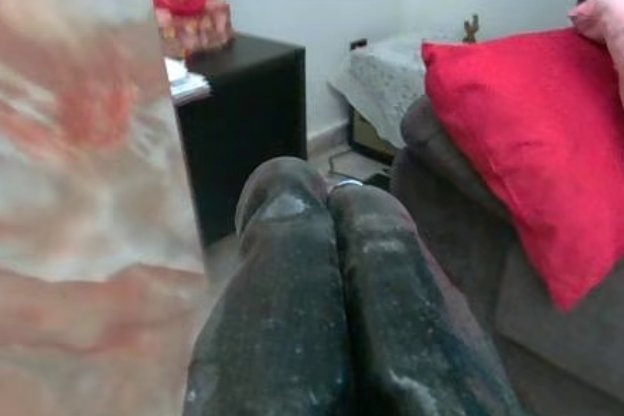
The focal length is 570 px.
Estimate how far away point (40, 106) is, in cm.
22.2
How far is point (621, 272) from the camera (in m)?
0.675
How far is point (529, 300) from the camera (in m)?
0.758
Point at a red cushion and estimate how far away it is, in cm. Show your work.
Position in the image: (541, 149)
Edges: (489, 182), (619, 99)
Span in the image = sqrt((619 - 489)**2 + (182 - 99)**2) = 154 px
Actual span ~ 20.7 cm
Distance from the camera = focal length * actual span / span in the image = 570 * 20.7 / 154 = 76.6 cm
